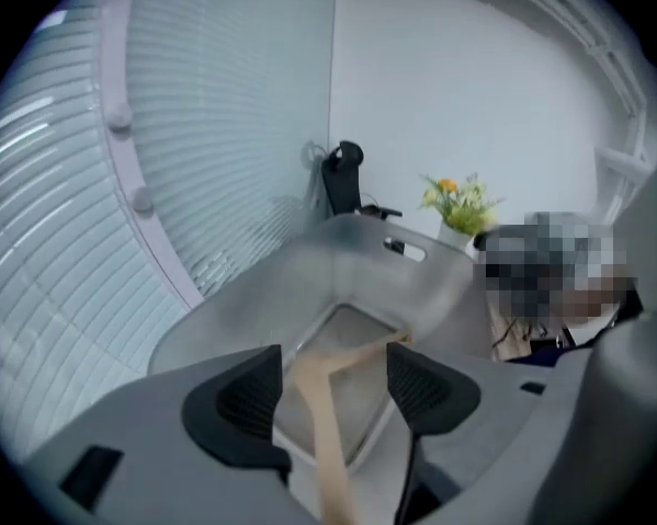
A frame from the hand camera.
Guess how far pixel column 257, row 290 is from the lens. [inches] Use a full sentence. The depth of pixel column 257, row 290 is 7.7 inches.
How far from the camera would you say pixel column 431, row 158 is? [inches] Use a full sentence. Pixel column 431, row 158 has a depth from the camera of 39.3 inches.
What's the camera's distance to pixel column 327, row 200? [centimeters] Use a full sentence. Along the camera's viewing axis, pixel column 327, row 200 is 108.9 centimeters out.
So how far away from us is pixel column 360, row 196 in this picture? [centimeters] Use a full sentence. The distance from the camera to pixel column 360, row 196 is 130.8 centimeters.
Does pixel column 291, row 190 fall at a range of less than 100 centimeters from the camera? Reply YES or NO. YES
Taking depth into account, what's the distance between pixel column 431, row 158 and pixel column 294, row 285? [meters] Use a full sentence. Between pixel column 431, row 158 and pixel column 294, row 285, the distance is 1.382 meters.
